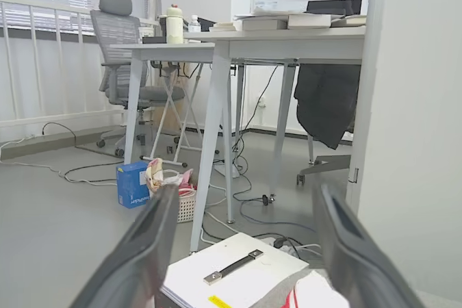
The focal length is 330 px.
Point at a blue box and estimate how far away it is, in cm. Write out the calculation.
Location: (134, 196)
Opposite edges: (131, 163), (134, 206)
Apparent span = sqrt((134 - 131)^2 + (206 - 163)^2) = 43 px
True span: about 21.9 cm
Distance from the camera = focal length * true span / apparent span = 330 * 21.9 / 43 = 168.1 cm
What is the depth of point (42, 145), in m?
2.69
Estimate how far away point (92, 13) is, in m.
2.29
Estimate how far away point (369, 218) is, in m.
0.73
